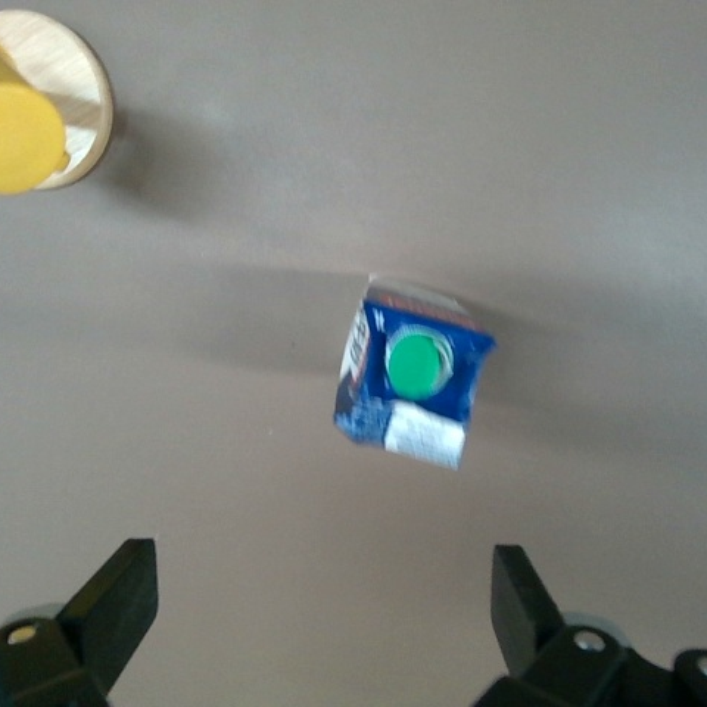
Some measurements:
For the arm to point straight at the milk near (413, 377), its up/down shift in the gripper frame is 4.3 centimeters up.
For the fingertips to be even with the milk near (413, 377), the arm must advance 12.2 centimeters.
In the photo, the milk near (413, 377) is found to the right of the gripper.
